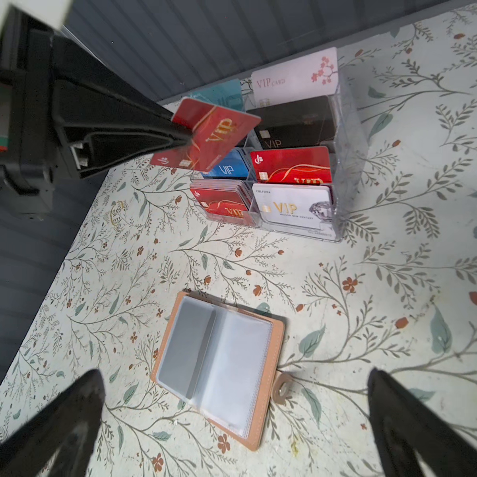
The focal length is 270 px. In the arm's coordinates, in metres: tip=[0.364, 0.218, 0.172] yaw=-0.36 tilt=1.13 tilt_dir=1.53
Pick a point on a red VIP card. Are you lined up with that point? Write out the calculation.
Red VIP card: pixel (223, 202)
Where the gripper would land if lowered straight down: (348, 400)
Gap right in the picture ≈ -0.095 m
Gap up in the picture ≈ 0.199 m
Picture right, in the arm's axes = (cos(yaw), sin(yaw)) = (cos(-0.36), sin(-0.36)) = (0.936, -0.352)
Picture up, in the arm's axes = (-sin(yaw), cos(yaw)) = (0.352, 0.936)
Move = gap right * picture right + gap up * picture up = -0.095 * (0.936, -0.352) + 0.199 * (0.352, 0.936) = (-0.019, 0.220) m
New position = tip + move = (0.364, 0.218) + (-0.019, 0.220) = (0.345, 0.438) m
Distance to move = sqrt((-0.019)^2 + 0.220^2) = 0.221 m
Lined up (within 0.02 m)? 0.221 >= 0.02, so no
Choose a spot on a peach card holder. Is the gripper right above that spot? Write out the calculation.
Peach card holder: pixel (223, 343)
Where the gripper would land if lowered straight down: (348, 400)
Gap right in the picture ≈ -0.113 m
Gap up in the picture ≈ 0.051 m
Picture right, in the arm's axes = (cos(yaw), sin(yaw)) = (cos(-0.36), sin(-0.36)) = (0.936, -0.352)
Picture up, in the arm's axes = (-sin(yaw), cos(yaw)) = (0.352, 0.936)
Move = gap right * picture right + gap up * picture up = -0.113 * (0.936, -0.352) + 0.051 * (0.352, 0.936) = (-0.088, 0.088) m
New position = tip + move = (0.364, 0.218) + (-0.088, 0.088) = (0.276, 0.306) m
Distance to move = sqrt((-0.088)^2 + 0.088^2) = 0.124 m
Lined up (within 0.02 m)? 0.124 >= 0.02, so no
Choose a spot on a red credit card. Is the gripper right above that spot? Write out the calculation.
Red credit card: pixel (299, 164)
Where the gripper would land if lowered straight down: (348, 400)
Gap right in the picture ≈ 0.012 m (as if seen from straight overhead; perspective puts the point's pixel left of the landing spot)
Gap up in the picture ≈ 0.178 m
Picture right, in the arm's axes = (cos(yaw), sin(yaw)) = (cos(-0.36), sin(-0.36)) = (0.936, -0.352)
Picture up, in the arm's axes = (-sin(yaw), cos(yaw)) = (0.352, 0.936)
Move = gap right * picture right + gap up * picture up = 0.012 * (0.936, -0.352) + 0.178 * (0.352, 0.936) = (0.074, 0.162) m
New position = tip + move = (0.364, 0.218) + (0.074, 0.162) = (0.438, 0.380) m
Distance to move = sqrt(0.074^2 + 0.162^2) = 0.178 m
Lined up (within 0.02 m)? 0.178 >= 0.02, so no
